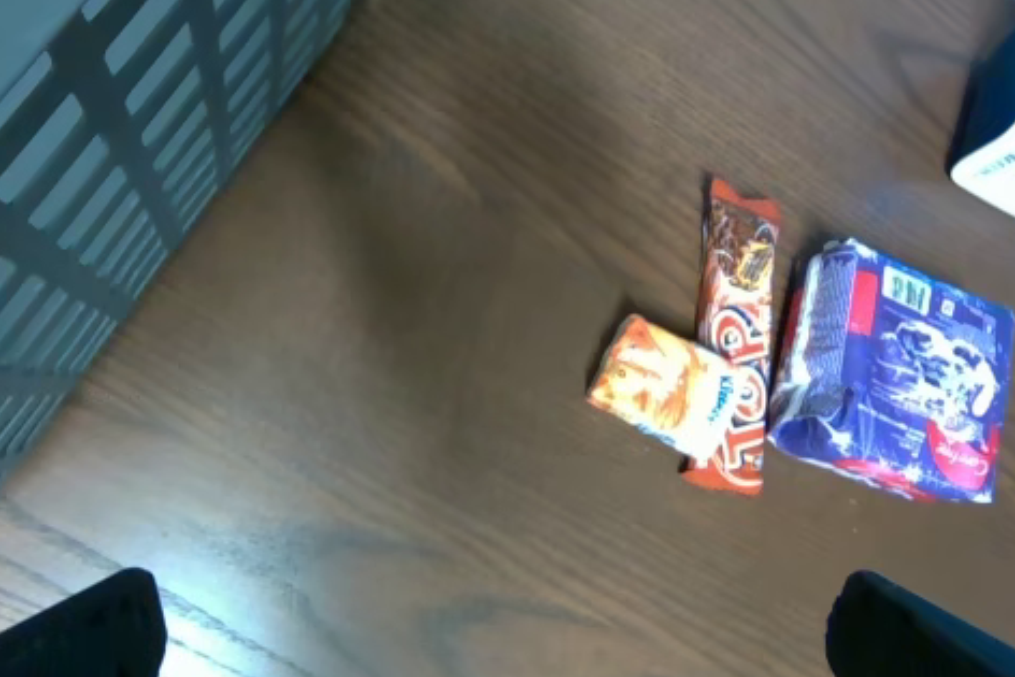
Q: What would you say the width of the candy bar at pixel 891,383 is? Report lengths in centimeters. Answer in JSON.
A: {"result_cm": 13}
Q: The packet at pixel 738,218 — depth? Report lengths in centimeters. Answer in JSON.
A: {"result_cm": 41}
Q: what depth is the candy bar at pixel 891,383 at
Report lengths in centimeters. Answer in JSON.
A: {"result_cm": 38}
